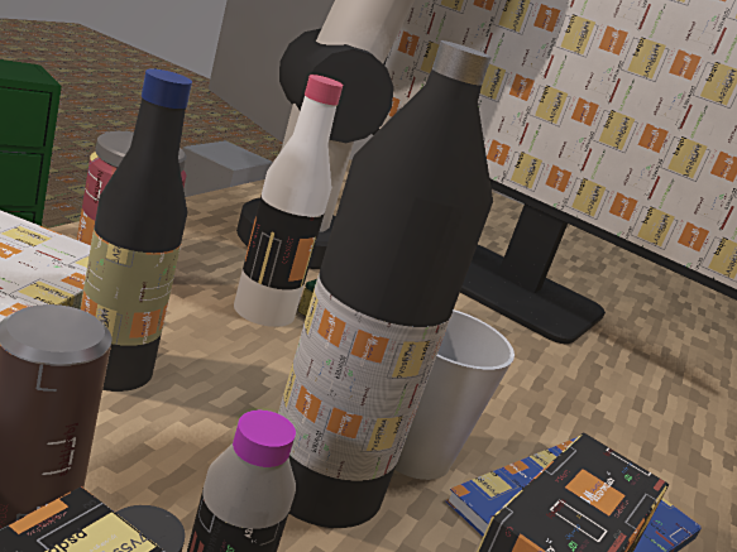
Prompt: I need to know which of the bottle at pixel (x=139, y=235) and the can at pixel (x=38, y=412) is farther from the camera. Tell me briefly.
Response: That's the bottle.

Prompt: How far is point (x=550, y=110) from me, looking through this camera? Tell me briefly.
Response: Point (x=550, y=110) sits about 91.6 centimetres away.

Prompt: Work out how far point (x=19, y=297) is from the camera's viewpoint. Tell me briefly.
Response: Depth: 55.0 centimetres.

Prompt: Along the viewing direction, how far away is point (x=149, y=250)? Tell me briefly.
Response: That's 53.4 centimetres.

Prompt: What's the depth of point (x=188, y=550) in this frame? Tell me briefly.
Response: It's about 42.3 centimetres away.

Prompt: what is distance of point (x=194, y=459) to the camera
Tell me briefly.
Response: Depth: 53.4 centimetres.

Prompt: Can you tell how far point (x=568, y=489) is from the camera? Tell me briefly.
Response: Its depth is about 29.9 centimetres.

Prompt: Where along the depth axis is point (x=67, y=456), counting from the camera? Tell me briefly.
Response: 39.8 centimetres, roughly.

